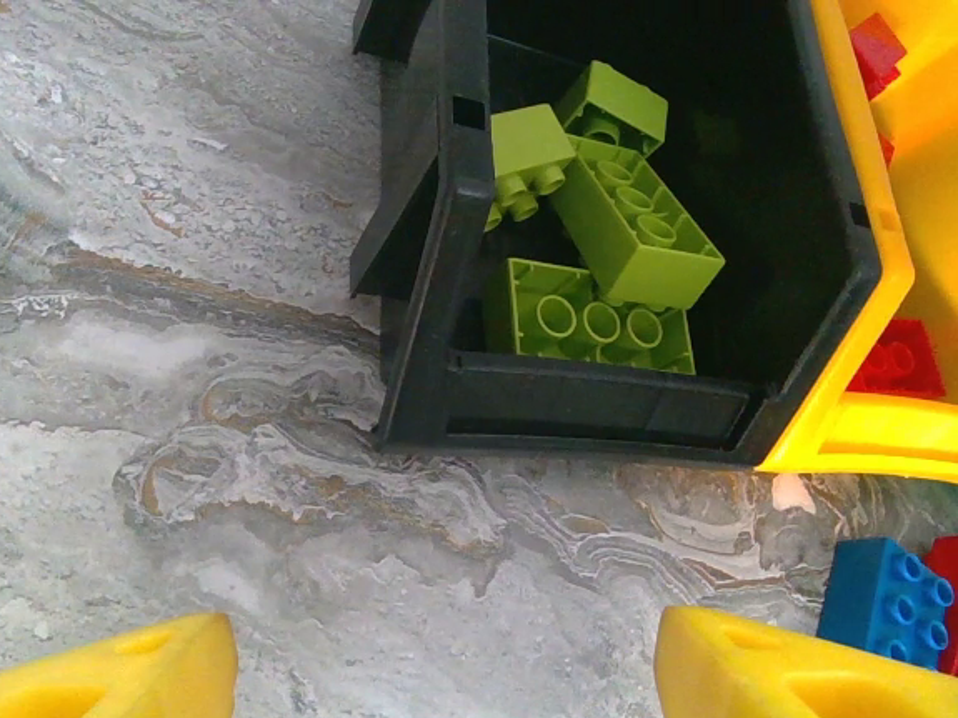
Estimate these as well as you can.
Query: Distance from the long lime green lego near column 612, row 109 to the small lime green lego near column 530, row 145? Round it.
Result: 0.04 m
Query: How long is the long lime green lego near column 612, row 109, measured along its longest visible side? Round it.
Result: 0.04 m
Query: What depth does the camera see the long lime green lego near column 612, row 109 at? Round it.
Result: 0.21 m
Query: Estimate the camera's range to the blue brick. Round it.
Result: 0.22 m
